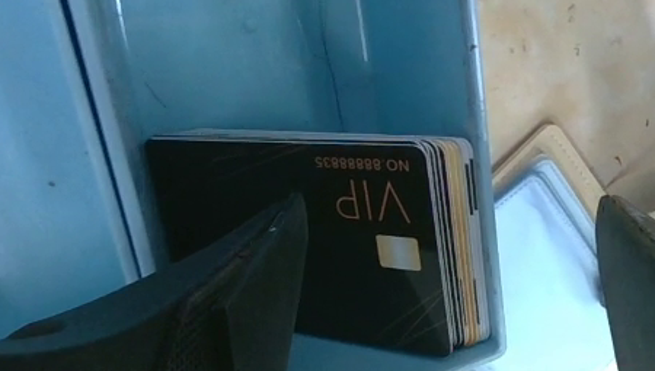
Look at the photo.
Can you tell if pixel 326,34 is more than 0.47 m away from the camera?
No.

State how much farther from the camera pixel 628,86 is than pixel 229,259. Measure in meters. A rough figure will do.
Roughly 0.11 m.

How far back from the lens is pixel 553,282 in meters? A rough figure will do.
Roughly 0.24 m.

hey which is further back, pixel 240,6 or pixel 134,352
Pixel 240,6.

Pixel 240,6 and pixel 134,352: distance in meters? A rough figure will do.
Roughly 0.13 m.

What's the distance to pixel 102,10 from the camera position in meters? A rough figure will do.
Roughly 0.18 m.

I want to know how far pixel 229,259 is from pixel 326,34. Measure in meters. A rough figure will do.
Roughly 0.10 m.

